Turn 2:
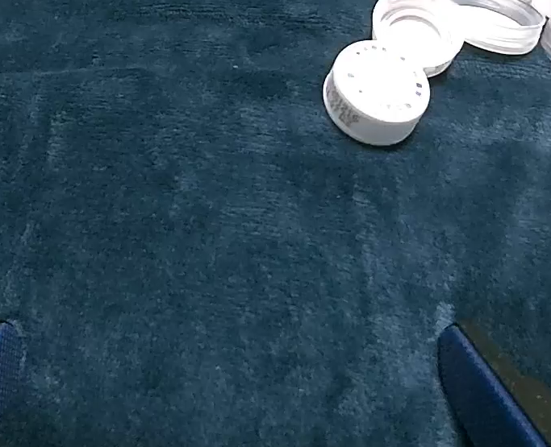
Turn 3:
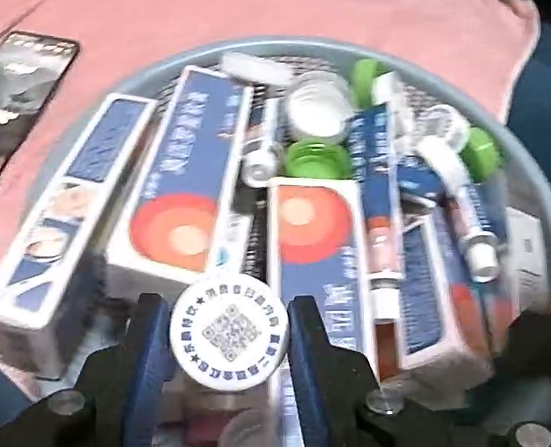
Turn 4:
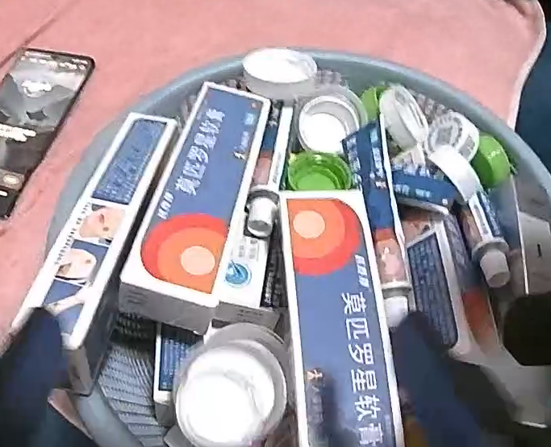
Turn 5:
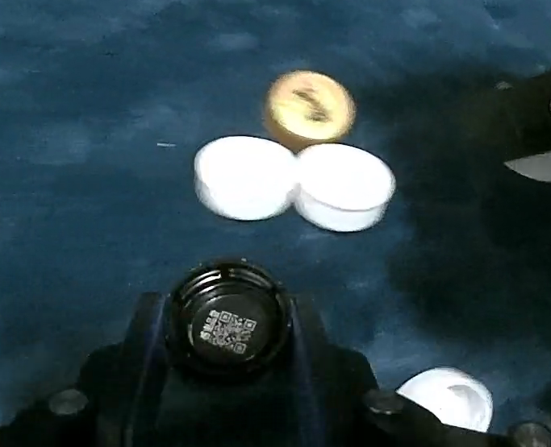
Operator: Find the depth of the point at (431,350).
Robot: About 0.150 m
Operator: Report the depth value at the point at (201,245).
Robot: About 0.154 m
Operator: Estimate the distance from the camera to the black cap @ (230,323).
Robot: About 0.119 m
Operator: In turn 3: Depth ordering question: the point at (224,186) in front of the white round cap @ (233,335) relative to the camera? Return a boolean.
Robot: False
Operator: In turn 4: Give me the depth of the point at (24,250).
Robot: About 0.276 m
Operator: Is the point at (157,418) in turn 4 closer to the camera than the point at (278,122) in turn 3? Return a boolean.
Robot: True
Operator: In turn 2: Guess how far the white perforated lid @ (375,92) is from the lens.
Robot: About 0.112 m
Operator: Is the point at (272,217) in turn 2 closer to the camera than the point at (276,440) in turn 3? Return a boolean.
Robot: True
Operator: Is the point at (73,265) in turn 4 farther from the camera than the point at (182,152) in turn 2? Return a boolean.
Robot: True
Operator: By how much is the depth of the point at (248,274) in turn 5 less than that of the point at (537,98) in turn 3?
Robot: 0.270 m
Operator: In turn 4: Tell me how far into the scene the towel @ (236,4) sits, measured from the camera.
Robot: About 0.426 m
